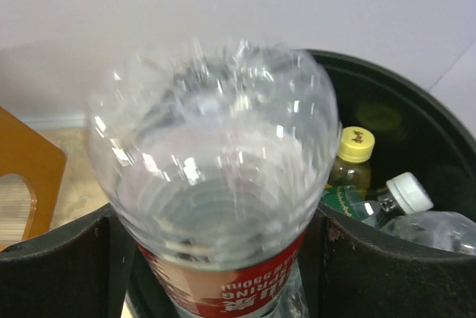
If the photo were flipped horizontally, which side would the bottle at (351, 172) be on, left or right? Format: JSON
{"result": "left"}
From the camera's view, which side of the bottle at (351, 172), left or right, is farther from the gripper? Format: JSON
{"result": "right"}
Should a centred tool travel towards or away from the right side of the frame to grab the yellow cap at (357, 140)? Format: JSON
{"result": "towards"}
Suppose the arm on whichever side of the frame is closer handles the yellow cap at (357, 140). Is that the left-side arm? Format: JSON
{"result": "no"}
